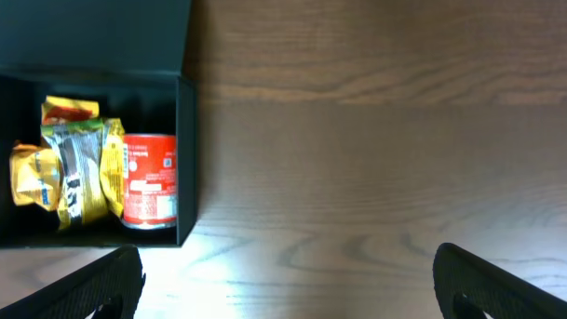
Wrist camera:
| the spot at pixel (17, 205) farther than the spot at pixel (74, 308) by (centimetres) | 28.0 |
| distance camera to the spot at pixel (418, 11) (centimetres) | 39.6 |
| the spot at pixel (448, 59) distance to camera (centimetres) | 40.6 |
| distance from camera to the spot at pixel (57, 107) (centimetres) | 34.7 |
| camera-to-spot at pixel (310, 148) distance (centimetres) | 40.2 |
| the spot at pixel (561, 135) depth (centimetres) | 43.2 |
